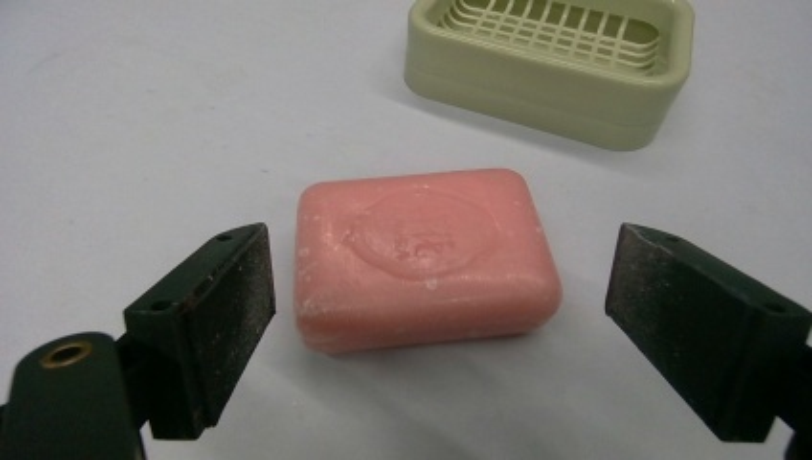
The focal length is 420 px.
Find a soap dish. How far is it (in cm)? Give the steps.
Pixel: (571, 68)
Opposite edges: (405, 74), (688, 74)
Apparent size = 688 − 405 = 283 px
Physical size ≈ 12.0 cm
Depth = focal length × physical size ÷ apparent size = 420 × 12.0 ÷ 283 = 17.8 cm
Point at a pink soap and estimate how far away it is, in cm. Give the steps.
Pixel: (428, 267)
Opposite edges: (297, 270), (549, 247)
Apparent size = √((549 − 297)² + (270 − 247)²) = 253 px
Physical size ≈ 7.4 cm
Depth = focal length × physical size ÷ apparent size = 420 × 7.4 ÷ 253 = 12.3 cm
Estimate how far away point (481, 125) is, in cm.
19.3
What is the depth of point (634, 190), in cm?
17.0
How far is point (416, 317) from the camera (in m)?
0.114
